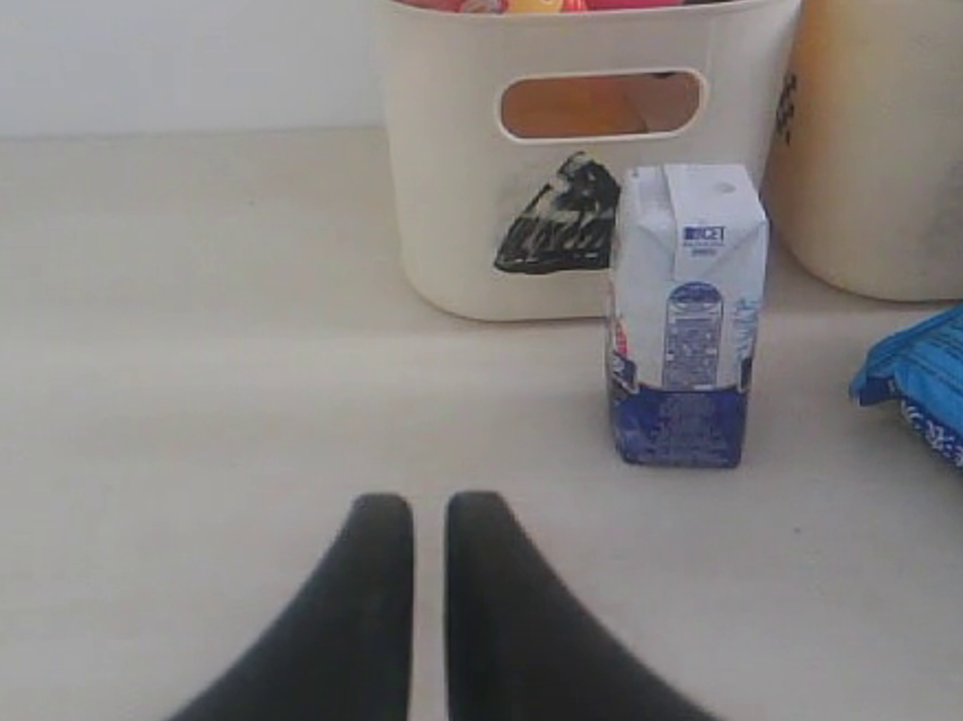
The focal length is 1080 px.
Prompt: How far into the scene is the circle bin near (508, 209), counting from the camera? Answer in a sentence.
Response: The circle bin near (508, 209) appears at a camera distance of 0.446 meters.

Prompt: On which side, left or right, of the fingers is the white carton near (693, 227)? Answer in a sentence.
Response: Relative to the gripper, the white carton near (693, 227) is on the right.

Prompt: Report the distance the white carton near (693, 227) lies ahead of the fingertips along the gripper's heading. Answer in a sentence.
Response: To be level with the white carton near (693, 227), the gripper must still advance 0.233 meters.

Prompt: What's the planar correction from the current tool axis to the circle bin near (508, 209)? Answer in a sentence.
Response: It's 0.029 meters right and 0.042 meters down in the gripper's frame.

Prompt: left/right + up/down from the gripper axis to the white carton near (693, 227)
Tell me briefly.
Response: Move the gripper 0.081 meters right and 0.021 meters down.

